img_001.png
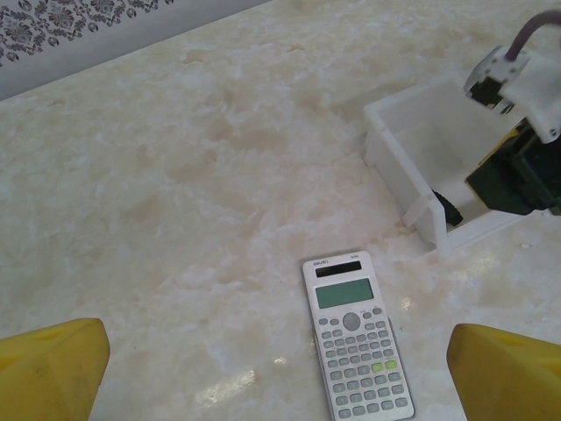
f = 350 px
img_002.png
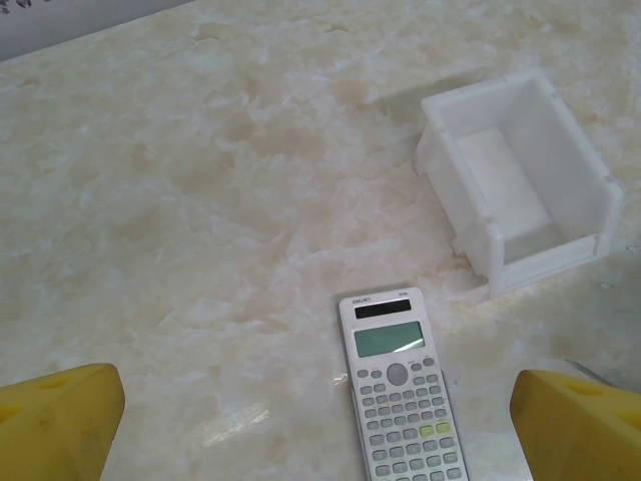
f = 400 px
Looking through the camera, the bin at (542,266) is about thirty-four centimetres away.
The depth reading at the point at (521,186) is forty-one centimetres.
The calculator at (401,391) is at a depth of thirty-four centimetres.
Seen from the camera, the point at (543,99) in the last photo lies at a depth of thirty-six centimetres.
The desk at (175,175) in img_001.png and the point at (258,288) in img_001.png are nineteen centimetres apart.
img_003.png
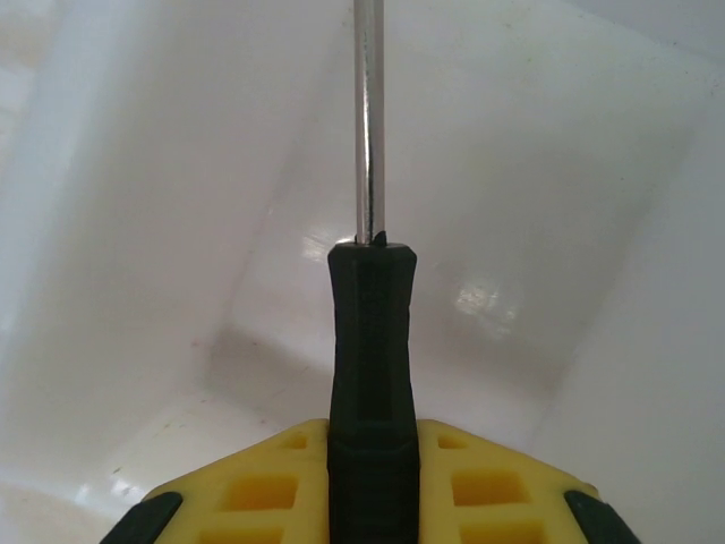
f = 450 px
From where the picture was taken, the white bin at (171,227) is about fourteen centimetres away.
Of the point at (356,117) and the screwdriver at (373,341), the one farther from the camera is the point at (356,117).
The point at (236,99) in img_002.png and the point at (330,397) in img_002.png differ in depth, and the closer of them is the point at (330,397) in img_002.png.
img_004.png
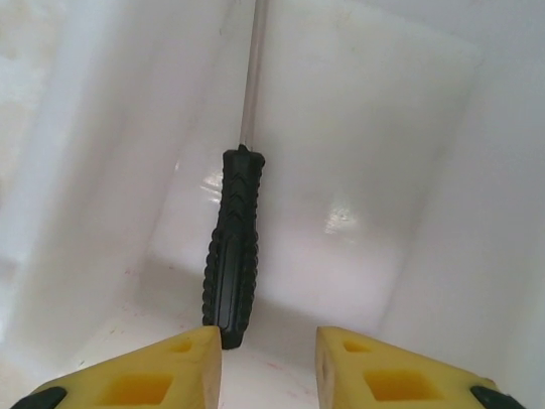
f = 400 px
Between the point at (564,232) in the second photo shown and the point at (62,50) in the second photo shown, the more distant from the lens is the point at (62,50) in the second photo shown.
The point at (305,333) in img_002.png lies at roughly thirty-six centimetres from the camera.
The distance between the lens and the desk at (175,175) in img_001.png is forty-six centimetres.
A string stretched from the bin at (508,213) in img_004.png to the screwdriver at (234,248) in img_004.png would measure eleven centimetres.
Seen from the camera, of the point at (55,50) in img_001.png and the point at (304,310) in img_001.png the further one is the point at (55,50) in img_001.png.
